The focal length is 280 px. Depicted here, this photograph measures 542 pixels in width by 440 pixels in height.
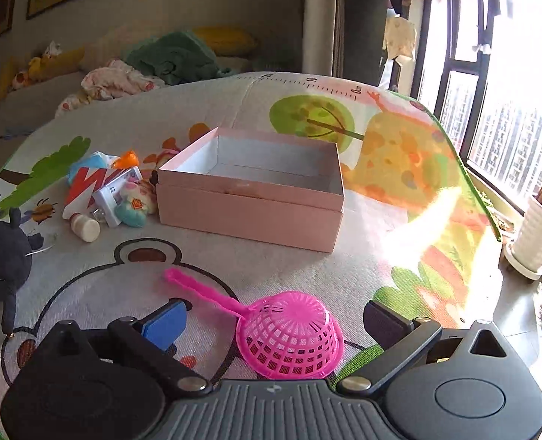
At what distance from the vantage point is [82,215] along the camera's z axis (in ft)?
0.878

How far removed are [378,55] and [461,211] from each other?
31.85 inches

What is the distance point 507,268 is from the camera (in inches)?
47.09

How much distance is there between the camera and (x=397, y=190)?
1.549ft

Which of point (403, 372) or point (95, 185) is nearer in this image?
point (403, 372)

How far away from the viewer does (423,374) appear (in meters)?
0.053

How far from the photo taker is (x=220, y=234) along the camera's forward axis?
304 millimetres

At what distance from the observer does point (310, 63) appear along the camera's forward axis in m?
0.768

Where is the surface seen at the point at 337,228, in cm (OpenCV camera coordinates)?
(6.7, 0.9, 27.6)

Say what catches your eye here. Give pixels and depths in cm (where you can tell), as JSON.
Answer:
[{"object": "white plant pot", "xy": [539, 231]}, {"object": "mat", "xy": [345, 261], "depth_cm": 28.6}, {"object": "pink toy strainer", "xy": [293, 339]}, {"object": "open pink box", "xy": [248, 216], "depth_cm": 28.6}]

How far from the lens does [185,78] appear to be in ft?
3.081

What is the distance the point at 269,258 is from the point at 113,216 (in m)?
0.186

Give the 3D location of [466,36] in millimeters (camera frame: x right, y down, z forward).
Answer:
(1967, -1920, 1845)

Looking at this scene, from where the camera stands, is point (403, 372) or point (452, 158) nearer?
point (403, 372)

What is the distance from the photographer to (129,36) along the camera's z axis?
0.931 meters

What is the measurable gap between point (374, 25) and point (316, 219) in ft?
3.353

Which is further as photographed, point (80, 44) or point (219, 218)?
point (80, 44)

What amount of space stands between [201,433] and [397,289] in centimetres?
26.3
